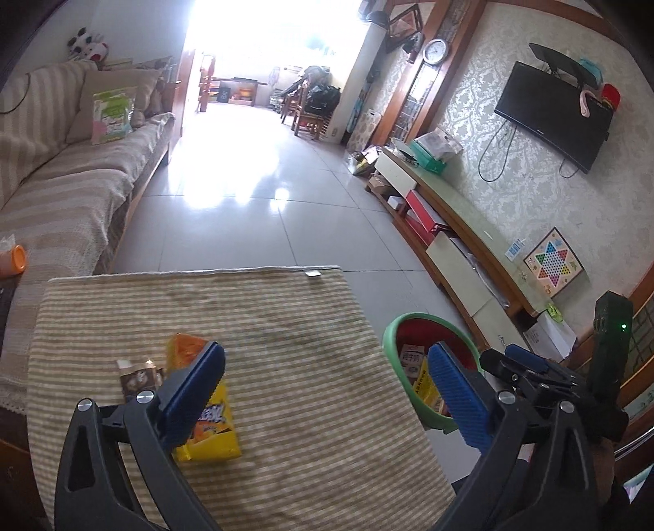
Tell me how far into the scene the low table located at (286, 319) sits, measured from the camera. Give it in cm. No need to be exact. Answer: I'd say 35 centimeters.
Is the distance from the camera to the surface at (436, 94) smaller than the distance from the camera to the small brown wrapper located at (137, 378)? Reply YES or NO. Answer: NO
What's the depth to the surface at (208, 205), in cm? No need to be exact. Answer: Depth: 119 centimeters.
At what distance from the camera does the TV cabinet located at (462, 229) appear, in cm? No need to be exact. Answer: 116 centimeters or so.
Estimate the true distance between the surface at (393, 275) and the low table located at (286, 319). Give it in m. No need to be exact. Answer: Roughly 1.02 meters in a straight line.
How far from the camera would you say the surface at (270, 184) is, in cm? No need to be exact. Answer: Maybe 155 centimeters.
